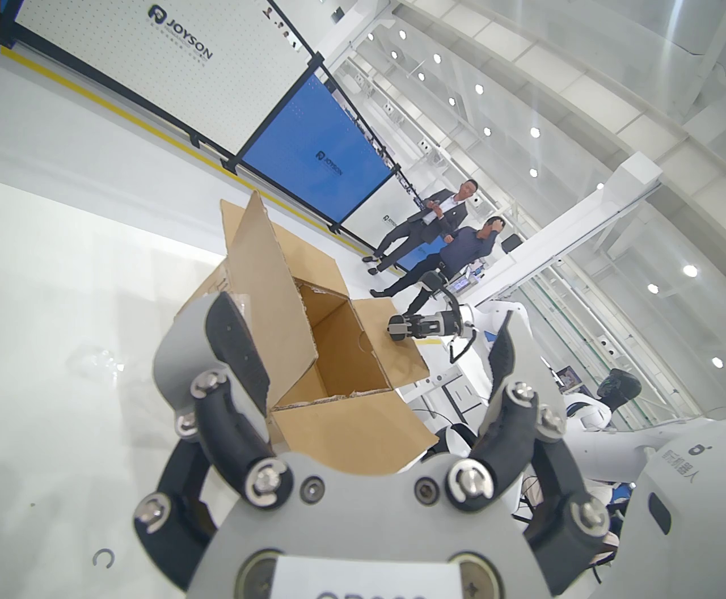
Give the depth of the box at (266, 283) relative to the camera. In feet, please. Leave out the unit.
1.0

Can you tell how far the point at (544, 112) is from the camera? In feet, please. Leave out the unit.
20.3

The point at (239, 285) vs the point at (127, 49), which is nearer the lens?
point at (239, 285)

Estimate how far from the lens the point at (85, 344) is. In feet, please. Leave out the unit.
1.0

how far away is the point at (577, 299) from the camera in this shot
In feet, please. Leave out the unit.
24.5

